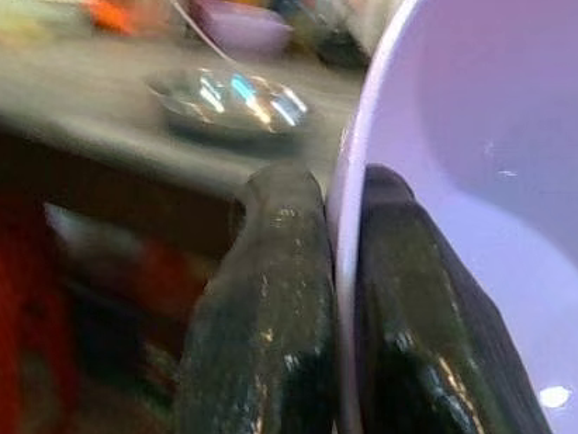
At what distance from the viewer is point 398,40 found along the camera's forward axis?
0.248ft

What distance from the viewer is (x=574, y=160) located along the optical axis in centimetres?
13.1

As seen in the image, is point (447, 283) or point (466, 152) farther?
point (466, 152)

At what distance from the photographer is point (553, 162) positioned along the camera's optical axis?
0.429ft

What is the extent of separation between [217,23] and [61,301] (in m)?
0.51

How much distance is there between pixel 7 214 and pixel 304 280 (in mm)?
887

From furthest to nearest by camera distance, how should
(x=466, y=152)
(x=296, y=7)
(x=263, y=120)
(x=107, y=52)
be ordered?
(x=296, y=7) > (x=107, y=52) > (x=263, y=120) > (x=466, y=152)

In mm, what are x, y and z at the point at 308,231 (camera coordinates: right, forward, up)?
(2, 70, -2)

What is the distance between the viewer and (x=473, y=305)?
0.06 m

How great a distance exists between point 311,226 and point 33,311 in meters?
0.89

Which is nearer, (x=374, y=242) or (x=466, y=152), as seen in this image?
(x=374, y=242)

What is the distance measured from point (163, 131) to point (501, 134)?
387 mm

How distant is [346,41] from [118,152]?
1.920ft

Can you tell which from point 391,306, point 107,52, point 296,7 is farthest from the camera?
point 296,7

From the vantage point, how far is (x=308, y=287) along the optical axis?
62 millimetres

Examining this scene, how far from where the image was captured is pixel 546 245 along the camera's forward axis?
137 mm

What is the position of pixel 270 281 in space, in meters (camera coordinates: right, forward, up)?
(-0.002, 0.062, -0.007)

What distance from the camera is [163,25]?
0.93 metres

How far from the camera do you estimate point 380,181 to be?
7.8 centimetres

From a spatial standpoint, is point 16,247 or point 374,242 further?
point 16,247

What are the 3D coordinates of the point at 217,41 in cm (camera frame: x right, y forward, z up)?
(-11.5, 89.2, 28.1)

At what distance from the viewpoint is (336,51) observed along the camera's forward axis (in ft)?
3.02

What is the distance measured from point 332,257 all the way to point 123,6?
91.9 cm
